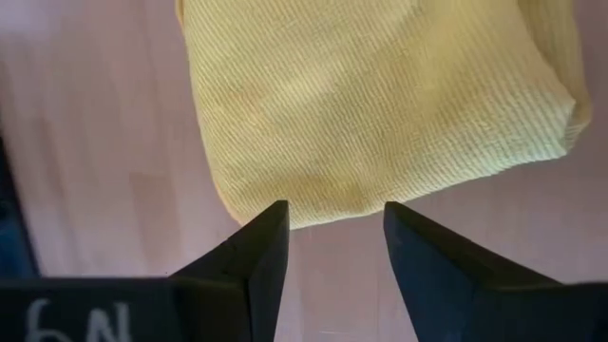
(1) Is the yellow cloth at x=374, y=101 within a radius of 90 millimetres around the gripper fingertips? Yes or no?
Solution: yes
